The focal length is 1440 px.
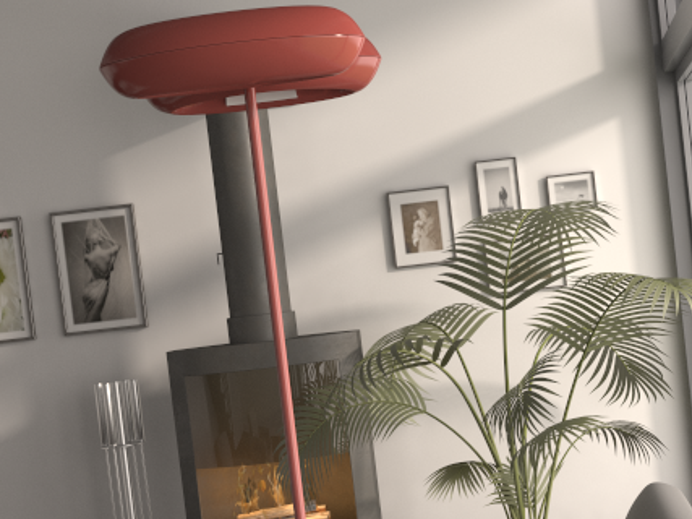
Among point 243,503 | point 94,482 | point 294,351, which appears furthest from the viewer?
point 94,482

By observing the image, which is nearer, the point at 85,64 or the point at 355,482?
the point at 355,482

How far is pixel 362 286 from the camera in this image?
667 centimetres

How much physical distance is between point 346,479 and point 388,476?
1.34 feet

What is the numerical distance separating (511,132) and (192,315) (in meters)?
1.71

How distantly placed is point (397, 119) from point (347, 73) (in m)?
4.58

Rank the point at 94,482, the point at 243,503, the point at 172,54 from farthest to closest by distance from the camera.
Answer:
the point at 94,482, the point at 243,503, the point at 172,54

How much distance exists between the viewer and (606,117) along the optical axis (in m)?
6.52

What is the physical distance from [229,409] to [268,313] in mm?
430

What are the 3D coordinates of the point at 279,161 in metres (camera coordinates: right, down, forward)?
(-0.30, -0.45, 6.73)

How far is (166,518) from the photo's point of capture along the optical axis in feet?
22.3

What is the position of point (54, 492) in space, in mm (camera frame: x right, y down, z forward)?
(-1367, 1099, 6870)

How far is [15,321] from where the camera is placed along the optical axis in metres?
6.88

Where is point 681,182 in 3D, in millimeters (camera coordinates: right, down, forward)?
(1507, -347, 6374)

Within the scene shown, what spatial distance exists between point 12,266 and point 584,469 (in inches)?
111

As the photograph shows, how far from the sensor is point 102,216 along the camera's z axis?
6.82 metres

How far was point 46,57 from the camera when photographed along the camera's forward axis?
6884 mm

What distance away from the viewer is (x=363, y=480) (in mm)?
6045

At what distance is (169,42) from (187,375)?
429cm

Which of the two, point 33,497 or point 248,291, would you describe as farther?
point 33,497

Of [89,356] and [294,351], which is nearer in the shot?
[294,351]

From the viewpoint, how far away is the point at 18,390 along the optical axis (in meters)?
6.90

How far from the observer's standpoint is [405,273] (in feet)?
21.8
